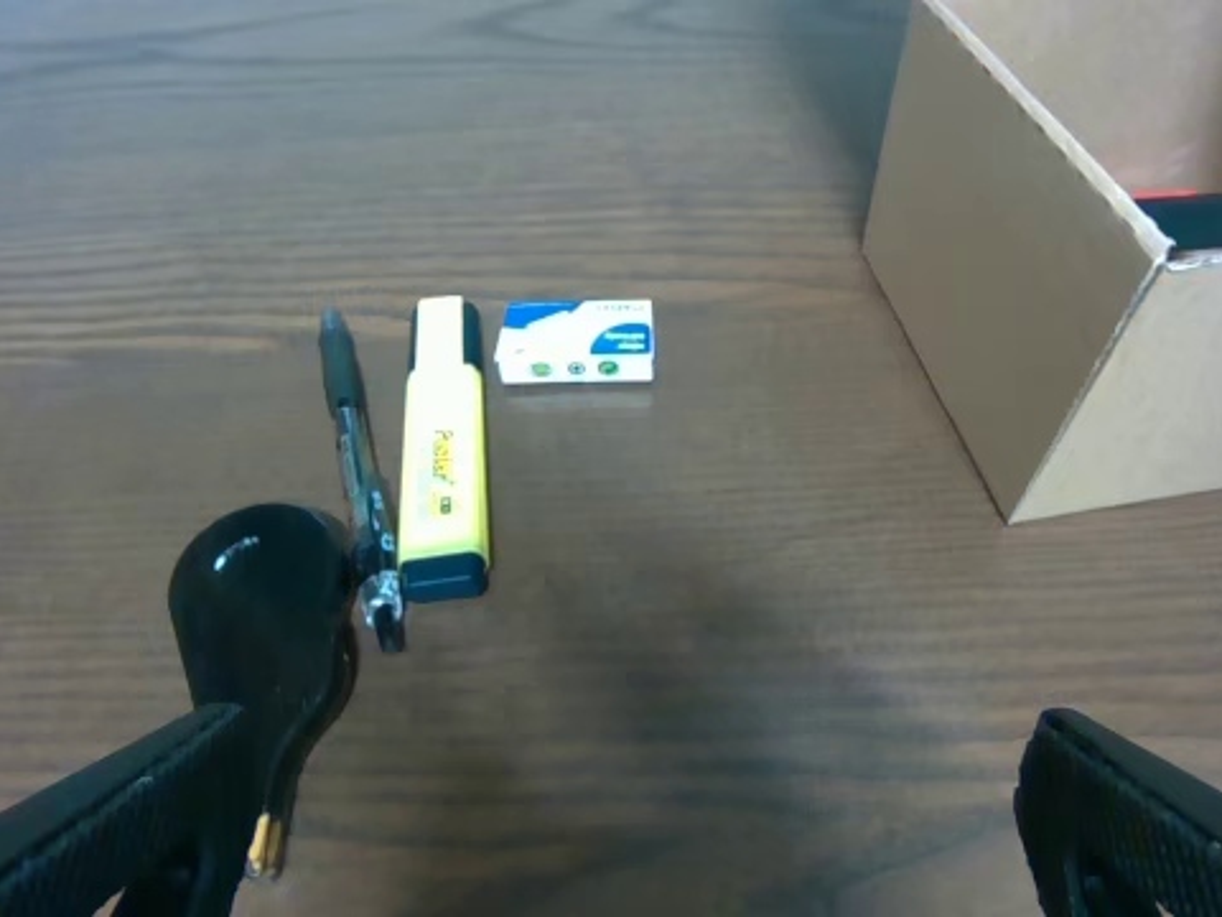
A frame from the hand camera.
Question: What's the z-distance of the yellow highlighter from the camera in m?
Answer: approximately 0.250 meters

Question: Can you tell whether the yellow highlighter is broader than 0.041 meters? Write 1 for yes and 0 for no.
Answer: 0

